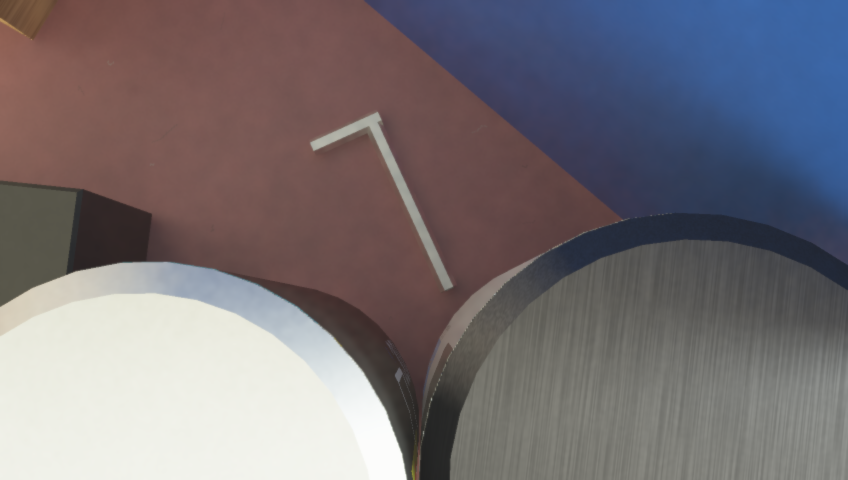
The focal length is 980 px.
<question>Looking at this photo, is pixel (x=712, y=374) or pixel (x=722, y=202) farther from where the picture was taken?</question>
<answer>pixel (x=722, y=202)</answer>
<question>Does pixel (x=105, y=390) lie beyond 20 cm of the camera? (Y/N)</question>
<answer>N</answer>
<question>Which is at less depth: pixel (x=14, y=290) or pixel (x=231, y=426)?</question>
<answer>pixel (x=231, y=426)</answer>
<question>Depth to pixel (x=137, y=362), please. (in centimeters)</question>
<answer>11.8 cm</answer>
